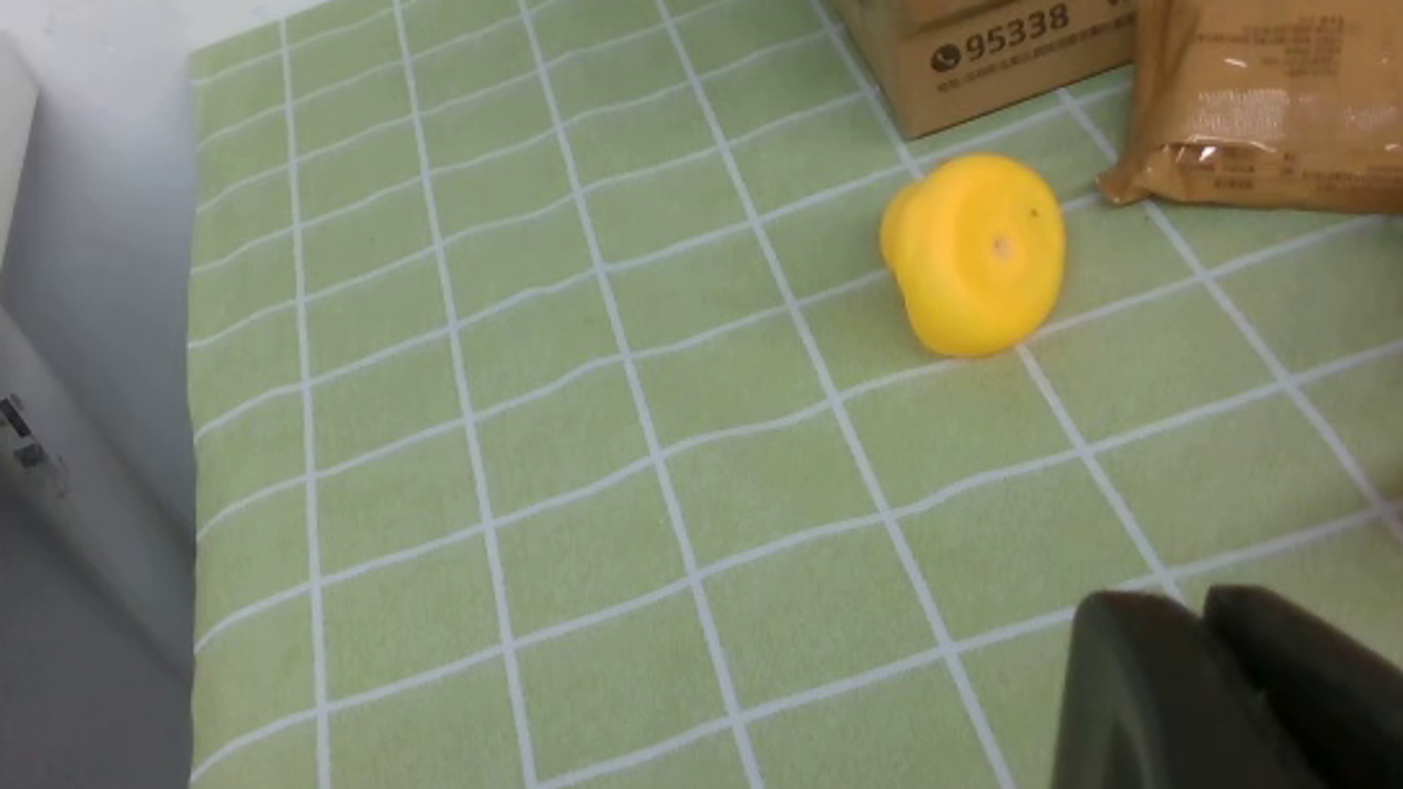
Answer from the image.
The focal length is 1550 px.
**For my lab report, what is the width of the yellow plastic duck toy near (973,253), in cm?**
~4.2 cm.

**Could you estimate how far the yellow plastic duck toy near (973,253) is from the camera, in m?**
~0.367 m.

